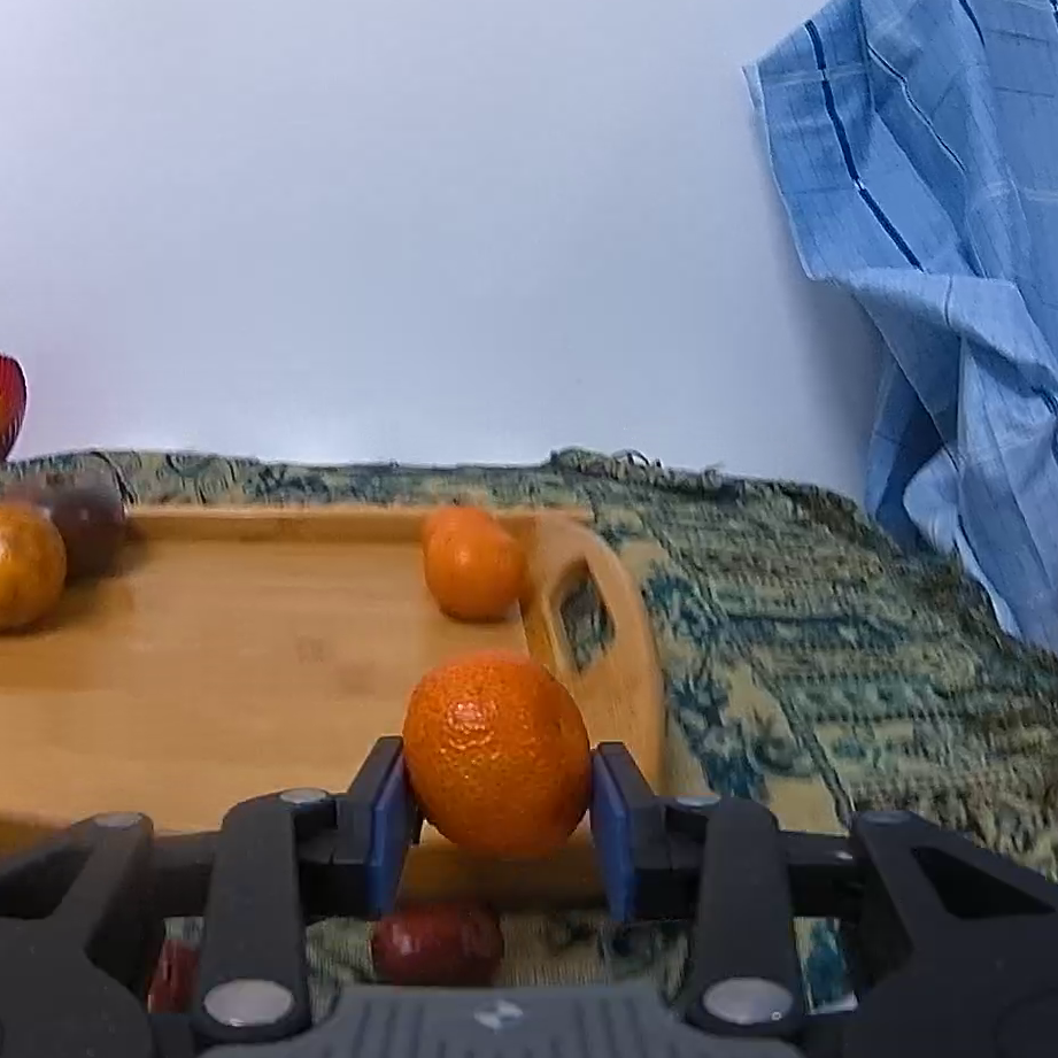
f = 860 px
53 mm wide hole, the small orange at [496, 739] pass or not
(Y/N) Y
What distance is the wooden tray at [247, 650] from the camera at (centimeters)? Close to 31.9 cm.
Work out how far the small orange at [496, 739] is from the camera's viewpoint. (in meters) Its depth is about 0.133 m.
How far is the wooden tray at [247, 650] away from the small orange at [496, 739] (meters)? It's about 0.210 m.
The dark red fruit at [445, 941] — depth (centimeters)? Its depth is about 18.3 cm.
